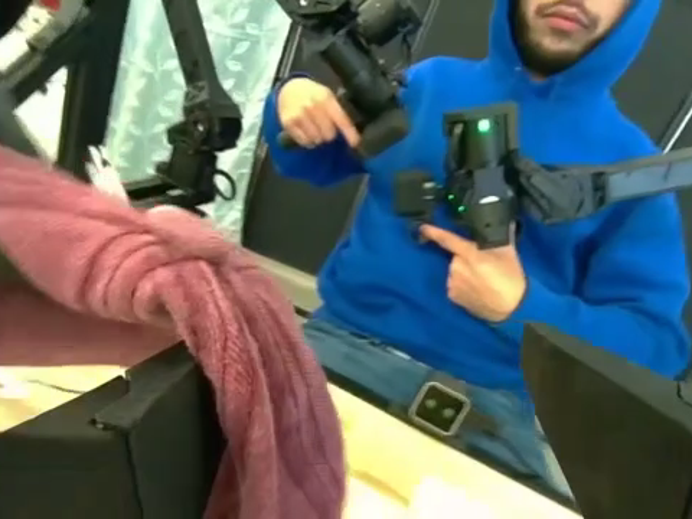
**Question:** how far apart the blue hoodie seen at (560, 265) and point (183, 182)
I need it in inches. Number only.
**Answer:** 22.9

**Question:** how far apart point (463, 182) and point (42, 130)
I need it in inches. Number only.
**Answer:** 16.9

**Question:** how far apart point (483, 270) and point (258, 411)
I need it in inches. Number only.
**Answer:** 19.2

**Question:** how far apart point (180, 415) and point (339, 362)
I need it in inches. Number only.
**Answer:** 21.5

**Question:** From the camera's point of view, is point (42, 130) or point (183, 182) farther away?
**Answer:** point (183, 182)

**Question:** Could you estimate how far point (258, 411) is from the camera, in inches? Number only.
**Answer:** 3.4

